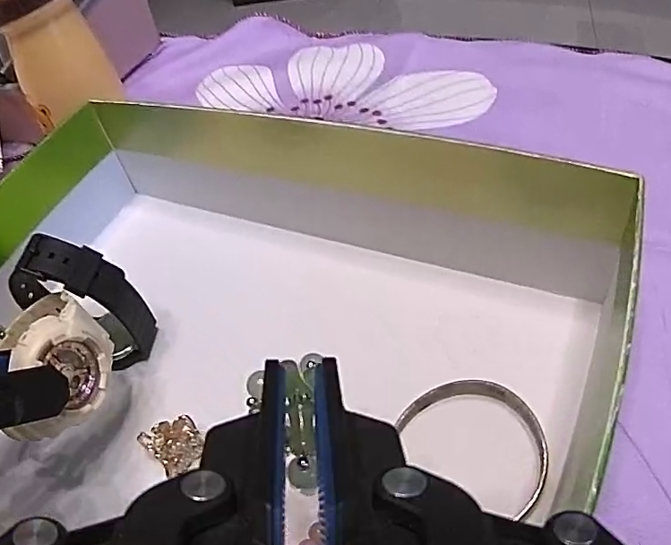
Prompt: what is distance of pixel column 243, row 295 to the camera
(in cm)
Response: Around 26.1 centimeters

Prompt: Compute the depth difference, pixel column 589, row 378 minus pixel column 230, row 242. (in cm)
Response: Around -9.0 centimeters

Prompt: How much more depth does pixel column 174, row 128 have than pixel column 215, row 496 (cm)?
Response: Around 18.0 centimeters

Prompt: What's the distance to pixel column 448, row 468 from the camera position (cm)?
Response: Around 19.0 centimeters

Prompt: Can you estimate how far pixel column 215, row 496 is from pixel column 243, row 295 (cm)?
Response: Around 18.4 centimeters

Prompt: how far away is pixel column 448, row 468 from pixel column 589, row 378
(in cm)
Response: Around 6.4 centimeters

